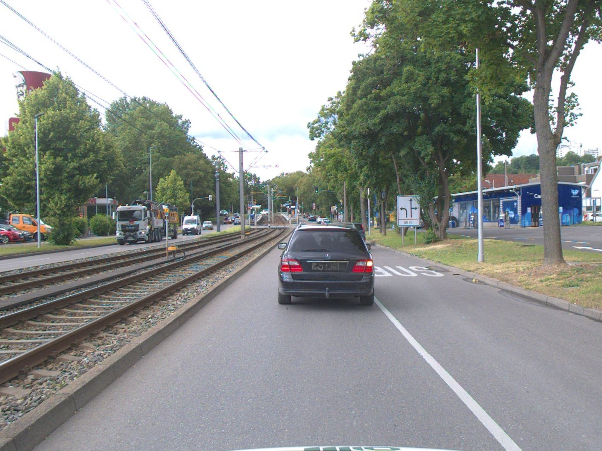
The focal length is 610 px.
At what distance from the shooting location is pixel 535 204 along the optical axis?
200 feet

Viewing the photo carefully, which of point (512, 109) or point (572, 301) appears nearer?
point (572, 301)

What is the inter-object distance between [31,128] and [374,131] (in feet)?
83.0

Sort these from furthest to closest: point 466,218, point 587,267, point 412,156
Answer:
1. point 466,218
2. point 412,156
3. point 587,267

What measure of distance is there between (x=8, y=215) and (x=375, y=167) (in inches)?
1310

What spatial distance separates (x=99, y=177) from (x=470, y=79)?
121ft

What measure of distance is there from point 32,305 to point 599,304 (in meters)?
9.97

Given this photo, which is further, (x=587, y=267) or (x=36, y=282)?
(x=36, y=282)

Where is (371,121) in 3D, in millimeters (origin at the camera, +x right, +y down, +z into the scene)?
(3385, -4777, 29084)

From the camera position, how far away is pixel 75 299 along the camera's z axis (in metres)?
11.3

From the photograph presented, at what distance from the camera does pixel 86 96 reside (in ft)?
149

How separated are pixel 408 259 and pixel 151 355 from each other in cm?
1953

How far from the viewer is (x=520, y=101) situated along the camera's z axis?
29468 mm

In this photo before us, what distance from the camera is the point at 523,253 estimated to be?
2027 centimetres

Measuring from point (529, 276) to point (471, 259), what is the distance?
272 inches

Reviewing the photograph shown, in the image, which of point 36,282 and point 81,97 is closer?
point 36,282

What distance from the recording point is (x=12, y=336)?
27.2ft

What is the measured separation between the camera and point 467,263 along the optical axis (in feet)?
64.4

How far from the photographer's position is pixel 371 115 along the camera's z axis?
2963cm

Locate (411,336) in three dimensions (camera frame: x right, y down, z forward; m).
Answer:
(1.49, 1.44, 8.21)

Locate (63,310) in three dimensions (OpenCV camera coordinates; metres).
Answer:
(-4.02, 1.37, 10.42)

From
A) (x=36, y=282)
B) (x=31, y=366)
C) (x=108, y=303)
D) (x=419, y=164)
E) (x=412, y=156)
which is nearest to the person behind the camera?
(x=31, y=366)

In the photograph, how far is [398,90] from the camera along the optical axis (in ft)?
93.8
